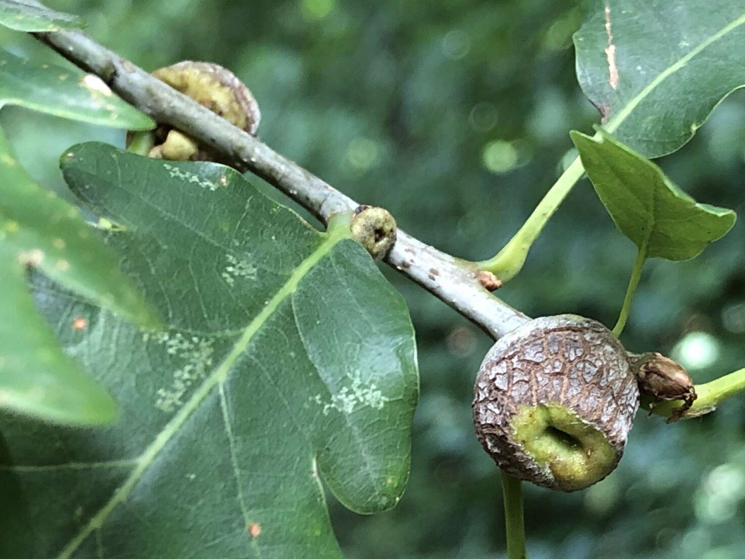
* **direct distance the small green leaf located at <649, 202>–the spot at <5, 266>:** 63 millimeters
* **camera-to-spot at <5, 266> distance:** 92 millimeters
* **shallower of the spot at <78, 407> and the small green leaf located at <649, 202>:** the spot at <78, 407>
